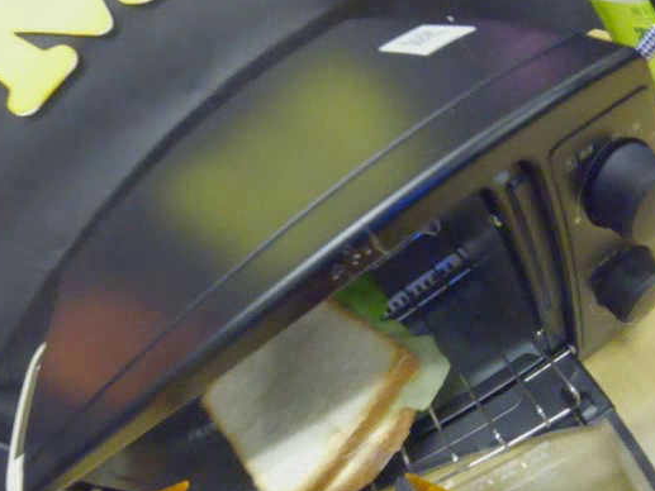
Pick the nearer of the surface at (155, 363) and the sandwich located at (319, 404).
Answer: surface at (155, 363)
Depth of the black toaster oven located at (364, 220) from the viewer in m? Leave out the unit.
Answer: 0.094
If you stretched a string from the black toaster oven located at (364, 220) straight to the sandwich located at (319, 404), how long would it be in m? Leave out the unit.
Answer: 0.101
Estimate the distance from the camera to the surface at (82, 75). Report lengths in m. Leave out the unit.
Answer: 0.399
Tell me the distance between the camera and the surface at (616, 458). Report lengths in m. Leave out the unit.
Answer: 0.144
